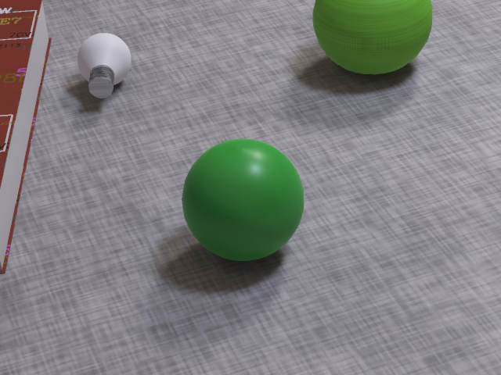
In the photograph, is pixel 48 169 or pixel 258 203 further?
pixel 48 169

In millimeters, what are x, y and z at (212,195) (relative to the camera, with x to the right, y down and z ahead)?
(-17, 4, 583)

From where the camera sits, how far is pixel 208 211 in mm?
585

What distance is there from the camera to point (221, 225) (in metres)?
0.584

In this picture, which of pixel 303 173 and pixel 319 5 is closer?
pixel 303 173

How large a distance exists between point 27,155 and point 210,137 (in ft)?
0.322

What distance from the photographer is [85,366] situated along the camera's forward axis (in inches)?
22.17

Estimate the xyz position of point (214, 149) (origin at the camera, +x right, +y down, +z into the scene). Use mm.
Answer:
(-17, -17, 598)

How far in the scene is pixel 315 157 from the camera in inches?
26.96

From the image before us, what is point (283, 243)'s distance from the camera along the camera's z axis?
601 mm

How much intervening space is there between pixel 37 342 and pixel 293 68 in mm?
260

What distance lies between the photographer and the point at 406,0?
71.4 centimetres

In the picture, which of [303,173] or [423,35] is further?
[423,35]

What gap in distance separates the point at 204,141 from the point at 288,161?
112 mm

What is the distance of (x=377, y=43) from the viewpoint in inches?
28.14

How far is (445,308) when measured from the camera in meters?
0.580
